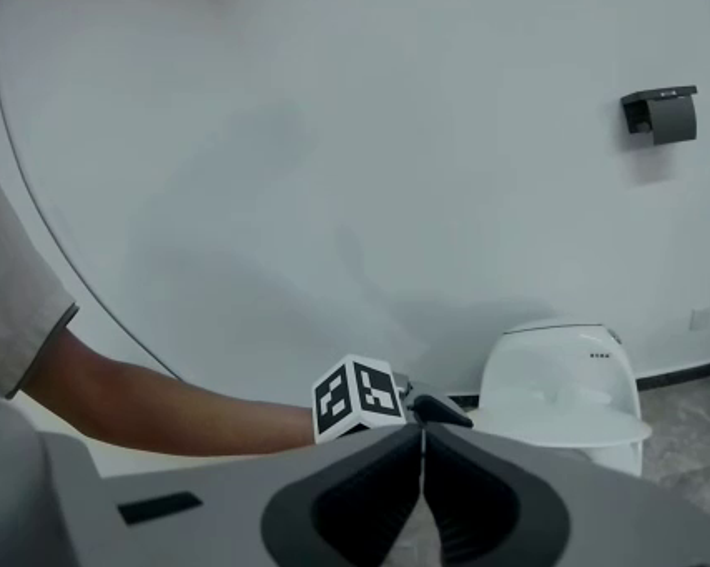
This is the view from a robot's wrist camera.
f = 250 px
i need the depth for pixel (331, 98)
Depth: 74.3cm.
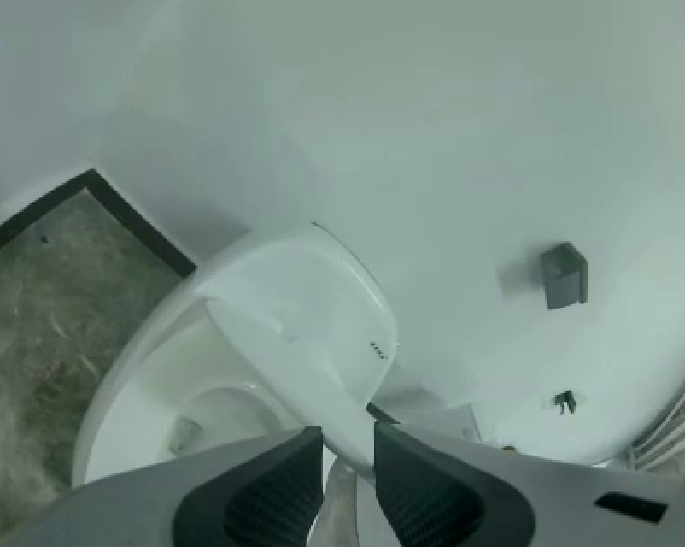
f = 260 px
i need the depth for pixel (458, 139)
Depth: 52.1cm.
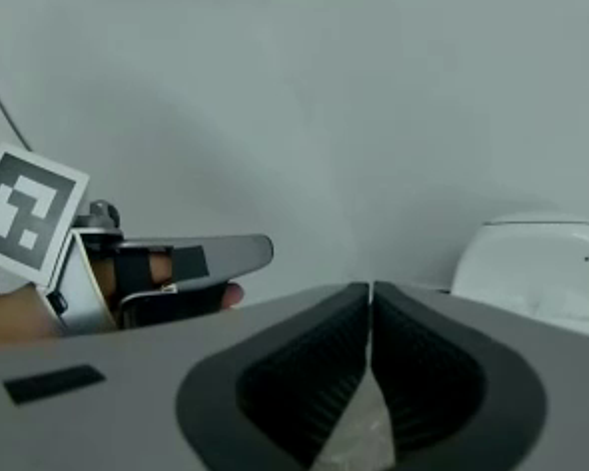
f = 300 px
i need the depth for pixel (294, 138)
Depth: 94.3cm.
